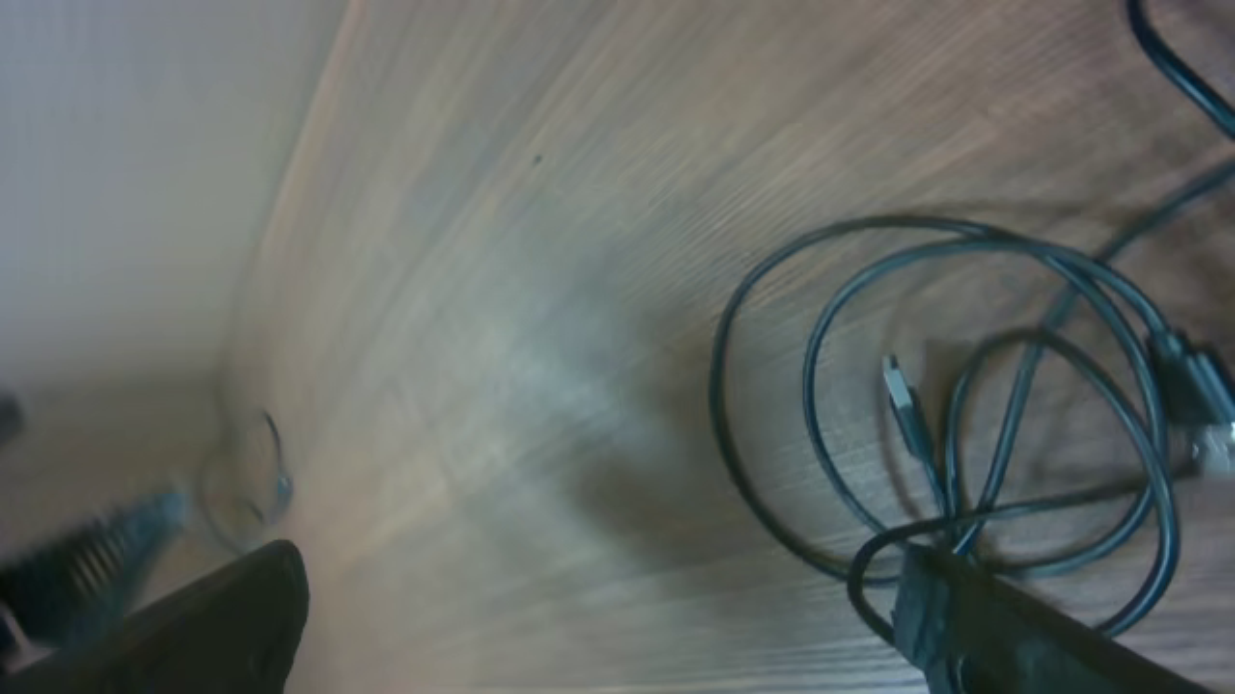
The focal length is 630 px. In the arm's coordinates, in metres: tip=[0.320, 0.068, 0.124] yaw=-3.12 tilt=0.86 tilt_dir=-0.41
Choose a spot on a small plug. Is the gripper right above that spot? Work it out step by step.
Small plug: pixel (902, 396)
Going straight down, the gripper lands at: (927, 434)
Gap right in the picture ≈ -0.005 m
Gap up in the picture ≈ 0.012 m
Picture right, in the arm's axes = (cos(yaw), sin(yaw)) = (cos(-3.12), sin(-3.12)) = (-1.000, -0.022)
Picture up, in the arm's axes = (-sin(yaw), cos(yaw)) = (0.022, -1.000)
Move = gap right · picture right + gap up · picture up = -0.005 · (-1.000, -0.022) + 0.012 · (0.022, -1.000) = (0.005, -0.012) m
New position = tip + move = (0.320, 0.068) + (0.005, -0.012) = (0.325, 0.056) m
Length of the move = √(0.005² + (-0.012)²) = 0.013 m
Lined up (within 0.02 m)? 0.013 < 0.02, so yes
